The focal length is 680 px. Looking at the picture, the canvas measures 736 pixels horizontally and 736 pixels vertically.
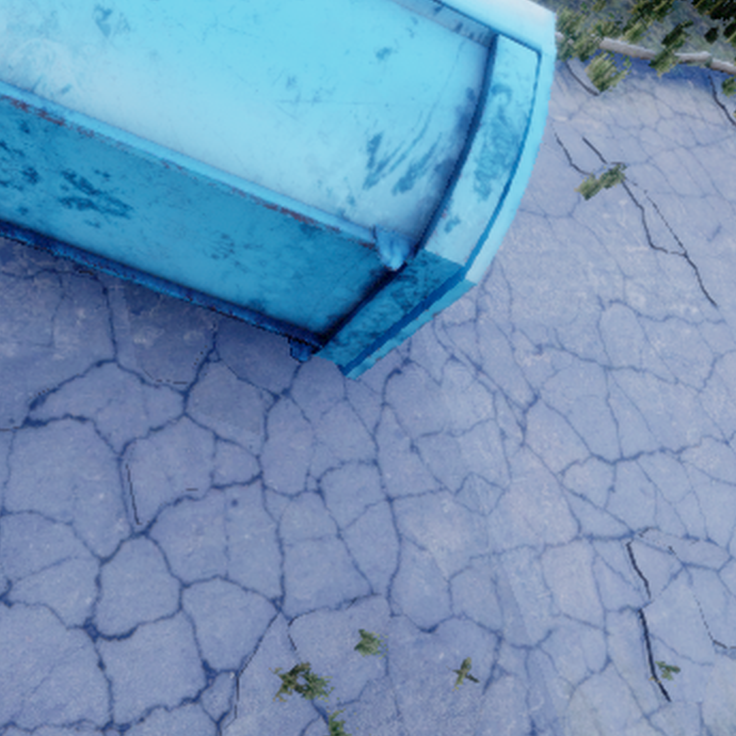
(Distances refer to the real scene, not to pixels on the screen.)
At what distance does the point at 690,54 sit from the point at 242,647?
37.6ft

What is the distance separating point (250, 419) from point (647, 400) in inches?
174

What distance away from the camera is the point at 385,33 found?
3.68 meters

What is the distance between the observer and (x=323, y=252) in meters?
4.15

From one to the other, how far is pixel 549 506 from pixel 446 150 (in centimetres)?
365

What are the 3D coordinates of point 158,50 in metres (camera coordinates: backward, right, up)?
(-3.28, -1.06, 1.59)

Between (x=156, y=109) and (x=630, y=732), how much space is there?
5.69 m

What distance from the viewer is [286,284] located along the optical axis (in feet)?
14.8

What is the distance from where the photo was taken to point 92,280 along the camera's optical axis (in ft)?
16.9

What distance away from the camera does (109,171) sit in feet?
12.2

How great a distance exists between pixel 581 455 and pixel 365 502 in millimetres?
2408

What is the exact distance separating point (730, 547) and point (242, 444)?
4.99 metres

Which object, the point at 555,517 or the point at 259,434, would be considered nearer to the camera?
the point at 259,434

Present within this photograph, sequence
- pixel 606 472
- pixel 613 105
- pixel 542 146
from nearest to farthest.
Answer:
pixel 606 472, pixel 542 146, pixel 613 105

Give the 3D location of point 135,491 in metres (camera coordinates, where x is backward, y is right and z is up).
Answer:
(-4.54, -1.62, -0.85)

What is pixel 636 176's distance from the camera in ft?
31.0

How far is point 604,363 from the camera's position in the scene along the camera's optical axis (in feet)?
24.6

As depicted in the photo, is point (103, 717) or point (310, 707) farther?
point (310, 707)

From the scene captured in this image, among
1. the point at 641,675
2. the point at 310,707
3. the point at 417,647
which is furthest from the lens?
the point at 641,675

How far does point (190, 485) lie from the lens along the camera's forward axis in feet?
15.8

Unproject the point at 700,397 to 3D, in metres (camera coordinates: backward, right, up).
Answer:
(-7.97, 3.56, -0.32)

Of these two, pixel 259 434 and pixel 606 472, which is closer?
pixel 259 434

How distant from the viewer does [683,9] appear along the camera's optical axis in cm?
1264
